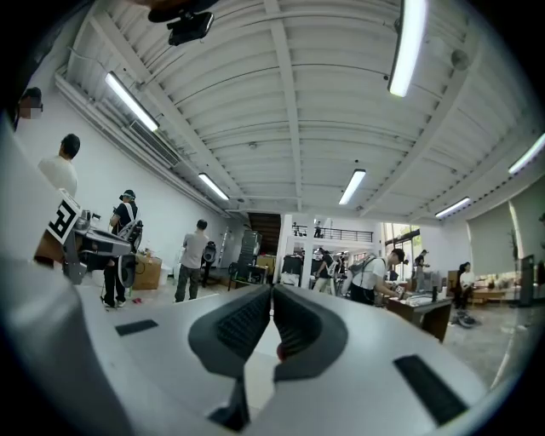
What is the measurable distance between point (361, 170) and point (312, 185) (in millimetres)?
1212

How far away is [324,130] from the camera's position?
1486 mm

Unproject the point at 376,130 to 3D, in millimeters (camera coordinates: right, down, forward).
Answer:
(1361, -1194, 1229)

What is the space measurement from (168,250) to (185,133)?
9.928 ft

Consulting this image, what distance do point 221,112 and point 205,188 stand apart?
2620 mm

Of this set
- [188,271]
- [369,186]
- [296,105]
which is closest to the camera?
[296,105]

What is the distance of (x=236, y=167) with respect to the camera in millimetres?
2598

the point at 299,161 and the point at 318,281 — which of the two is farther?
the point at 318,281

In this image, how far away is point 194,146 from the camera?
1796mm

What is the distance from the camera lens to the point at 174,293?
2091mm

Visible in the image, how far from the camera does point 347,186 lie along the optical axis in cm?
209.4

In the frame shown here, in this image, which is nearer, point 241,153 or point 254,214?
point 241,153

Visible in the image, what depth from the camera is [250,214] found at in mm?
4742

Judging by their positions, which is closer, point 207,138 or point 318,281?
point 207,138

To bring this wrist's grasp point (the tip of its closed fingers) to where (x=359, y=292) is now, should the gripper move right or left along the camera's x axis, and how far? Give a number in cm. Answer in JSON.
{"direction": "right", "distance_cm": 115.1}

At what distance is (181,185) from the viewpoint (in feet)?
9.038

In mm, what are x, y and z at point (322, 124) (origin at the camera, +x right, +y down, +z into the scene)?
(634, -1260, 1407)

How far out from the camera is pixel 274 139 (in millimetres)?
1782

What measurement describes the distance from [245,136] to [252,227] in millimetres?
3530

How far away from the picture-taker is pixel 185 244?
1.931 meters

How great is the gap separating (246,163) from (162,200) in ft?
8.049

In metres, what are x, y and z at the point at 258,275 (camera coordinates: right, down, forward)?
(-0.494, 1.748, 3.922)

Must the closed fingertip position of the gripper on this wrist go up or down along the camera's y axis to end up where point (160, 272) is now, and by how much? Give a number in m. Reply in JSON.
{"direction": "down", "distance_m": 1.059}

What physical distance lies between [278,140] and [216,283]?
410.7 cm

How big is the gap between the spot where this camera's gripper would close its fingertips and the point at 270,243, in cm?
487.0

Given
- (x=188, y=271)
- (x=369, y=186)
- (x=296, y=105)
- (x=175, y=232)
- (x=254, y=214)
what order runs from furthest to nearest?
(x=254, y=214) > (x=175, y=232) > (x=369, y=186) > (x=188, y=271) > (x=296, y=105)

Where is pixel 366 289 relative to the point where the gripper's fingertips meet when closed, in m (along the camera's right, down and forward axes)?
(1.216, 0.840, 1.250)
